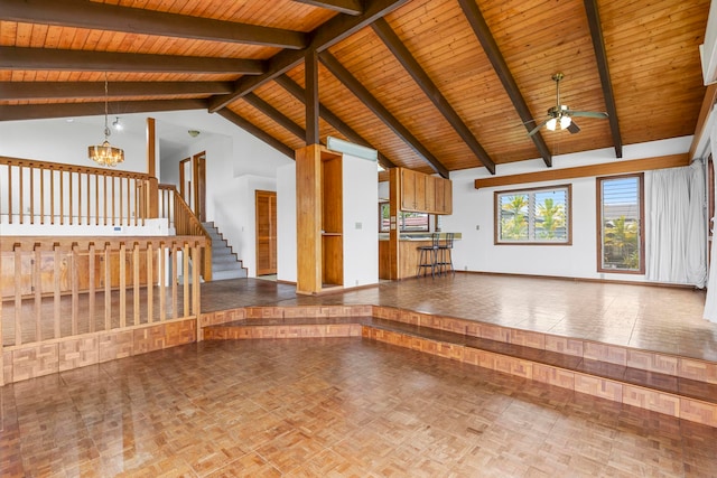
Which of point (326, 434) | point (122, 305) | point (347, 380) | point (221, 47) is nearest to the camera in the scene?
point (326, 434)

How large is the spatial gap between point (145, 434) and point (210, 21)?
4.85m

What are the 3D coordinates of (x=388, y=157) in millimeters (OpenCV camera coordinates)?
(809, -2228, 9523)

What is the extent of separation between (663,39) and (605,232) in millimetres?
3877

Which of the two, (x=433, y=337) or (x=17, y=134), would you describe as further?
(x=17, y=134)

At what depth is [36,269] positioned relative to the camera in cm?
322

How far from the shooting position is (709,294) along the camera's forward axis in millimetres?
3863

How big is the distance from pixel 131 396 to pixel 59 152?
7.10 meters

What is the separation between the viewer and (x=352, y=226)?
21.4ft

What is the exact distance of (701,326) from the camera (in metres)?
3.74

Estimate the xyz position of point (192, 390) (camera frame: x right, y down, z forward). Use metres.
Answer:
(-1.40, 1.27, 2.94)

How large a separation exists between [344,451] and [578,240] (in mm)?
7611

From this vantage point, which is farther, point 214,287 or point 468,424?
point 214,287

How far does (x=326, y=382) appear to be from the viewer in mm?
3076

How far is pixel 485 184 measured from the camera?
8.82 m

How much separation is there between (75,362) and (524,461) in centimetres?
401

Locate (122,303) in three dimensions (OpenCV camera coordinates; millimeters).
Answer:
(-2536, 699, 3760)

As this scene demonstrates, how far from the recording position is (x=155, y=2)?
4.11 metres

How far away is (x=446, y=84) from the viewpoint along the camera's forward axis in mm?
6473

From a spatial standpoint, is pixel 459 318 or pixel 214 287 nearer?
pixel 459 318

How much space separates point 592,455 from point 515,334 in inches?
66.0

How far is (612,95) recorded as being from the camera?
18.5ft

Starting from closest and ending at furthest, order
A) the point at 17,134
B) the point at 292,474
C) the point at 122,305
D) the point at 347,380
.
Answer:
the point at 292,474 < the point at 347,380 < the point at 122,305 < the point at 17,134
